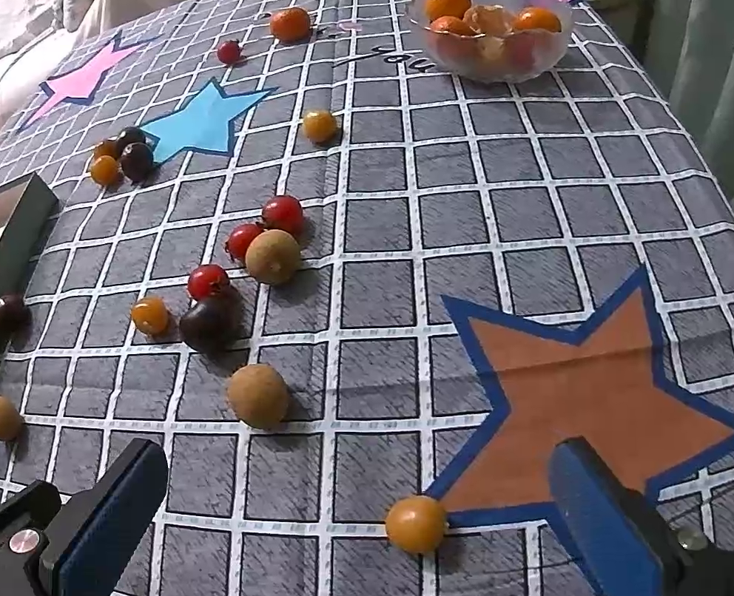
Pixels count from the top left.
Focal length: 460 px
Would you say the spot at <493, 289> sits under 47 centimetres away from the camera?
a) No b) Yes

b

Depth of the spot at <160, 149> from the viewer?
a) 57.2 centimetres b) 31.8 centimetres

b

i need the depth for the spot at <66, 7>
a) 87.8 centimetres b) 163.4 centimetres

a

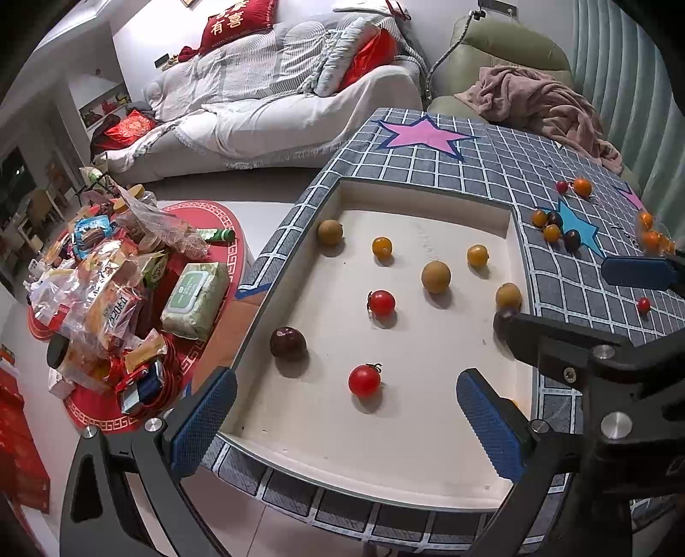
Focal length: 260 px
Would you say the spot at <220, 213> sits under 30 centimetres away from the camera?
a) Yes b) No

b

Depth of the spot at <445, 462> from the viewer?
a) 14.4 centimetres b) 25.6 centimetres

a

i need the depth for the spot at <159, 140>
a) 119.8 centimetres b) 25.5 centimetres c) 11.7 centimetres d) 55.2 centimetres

a

